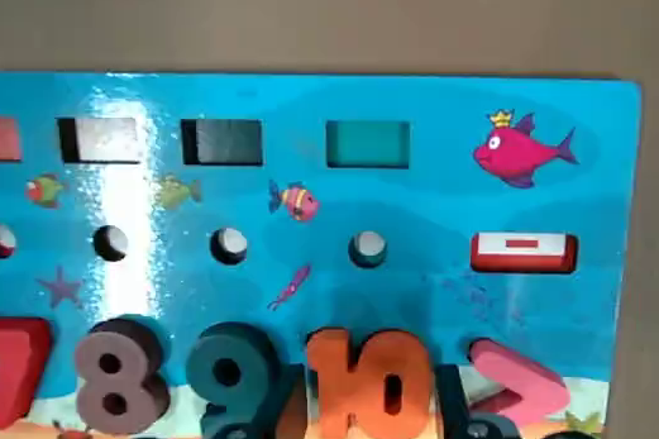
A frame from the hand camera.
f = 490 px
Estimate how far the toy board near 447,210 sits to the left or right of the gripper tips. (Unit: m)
Right: 0.023 m
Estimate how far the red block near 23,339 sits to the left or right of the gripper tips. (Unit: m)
Left: 0.116 m
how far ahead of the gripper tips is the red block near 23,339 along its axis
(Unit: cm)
Roughly 0.6 cm
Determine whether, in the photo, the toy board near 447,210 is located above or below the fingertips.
Above
